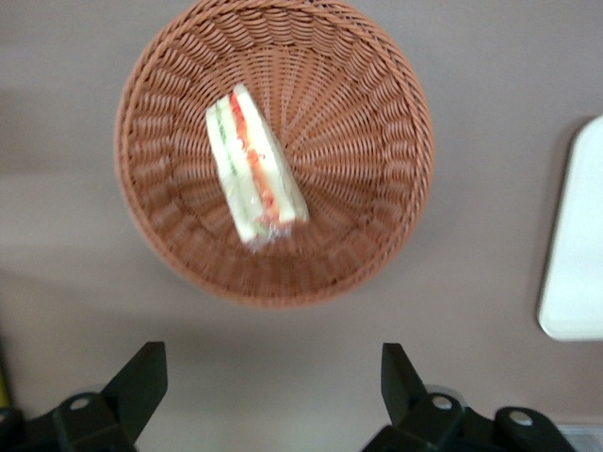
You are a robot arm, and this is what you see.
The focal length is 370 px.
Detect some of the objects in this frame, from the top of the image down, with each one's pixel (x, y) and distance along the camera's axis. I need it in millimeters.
brown wicker basket: [349, 112]; 359 mm
wrapped sandwich: [264, 200]; 281 mm
white plastic tray: [571, 308]; 445 mm

